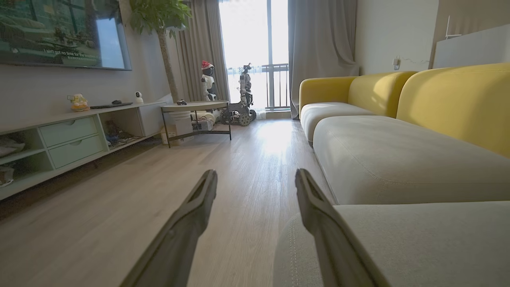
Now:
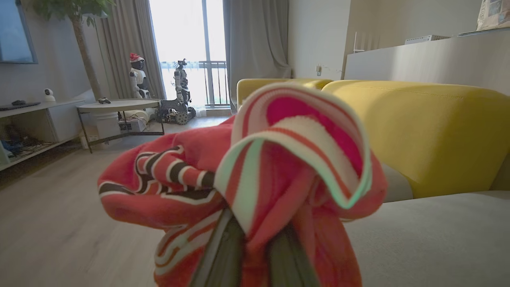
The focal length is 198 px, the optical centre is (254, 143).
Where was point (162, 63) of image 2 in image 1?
[229, 69]
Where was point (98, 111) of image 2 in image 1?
[178, 109]
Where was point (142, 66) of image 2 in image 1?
[212, 72]
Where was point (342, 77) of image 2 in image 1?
[429, 67]
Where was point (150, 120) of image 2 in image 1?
[216, 122]
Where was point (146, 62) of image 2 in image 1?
[214, 69]
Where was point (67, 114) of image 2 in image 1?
[153, 113]
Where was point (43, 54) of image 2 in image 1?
[135, 63]
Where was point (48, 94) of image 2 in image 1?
[138, 96]
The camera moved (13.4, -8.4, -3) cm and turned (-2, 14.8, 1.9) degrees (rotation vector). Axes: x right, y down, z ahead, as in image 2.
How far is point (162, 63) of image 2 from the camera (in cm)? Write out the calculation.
Same point in image 1: (229, 69)
Lens distortion: small
Corrected for the turn = (229, 69) rotated by (2, -14.8, -1.9) degrees = (170, 57)
Shift in x = 170 - 162 = 8 px, too small to triangulate
Depth ≈ 352.2 cm
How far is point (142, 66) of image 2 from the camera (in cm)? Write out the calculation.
Same point in image 1: (212, 72)
Lens distortion: small
Corrected for the turn = (212, 72) rotated by (2, -14.8, -1.9) degrees = (150, 59)
Shift in x = 150 - 142 = 8 px, too small to triangulate
Depth ≈ 313.6 cm
